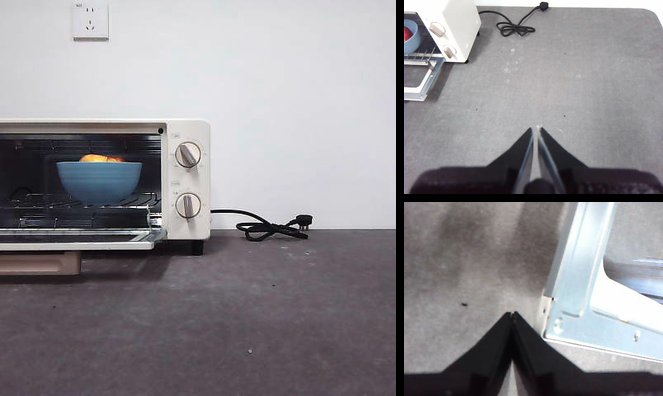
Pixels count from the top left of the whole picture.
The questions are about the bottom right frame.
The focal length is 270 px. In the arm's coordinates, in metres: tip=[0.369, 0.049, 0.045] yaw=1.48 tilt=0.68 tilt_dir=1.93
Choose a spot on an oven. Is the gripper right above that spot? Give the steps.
Oven: pixel (595, 272)
Going straight down, the gripper lands at: (476, 315)
Error right in the image ≈ 0.046 m
Error up in the image ≈ 0.024 m
Image right, in the arm's axes = (cos(yaw), sin(yaw)) = (cos(1.48), sin(1.48)) = (0.091, 0.996)
Image up, in the arm's axes = (-sin(yaw), cos(yaw)) = (-0.996, 0.091)
Move = error right × image right + error up × image up = 0.046 × (0.091, 0.996) + 0.024 × (-0.996, 0.091) = (-0.020, 0.048) m
Goal = tip + move = (0.369, 0.049) + (-0.020, 0.048) = (0.349, 0.097) m
Distance to move = √((-0.020)² + 0.048²) = 0.052 m
Lined up (within 0.02 m)? 0.052 ≥ 0.02, so no
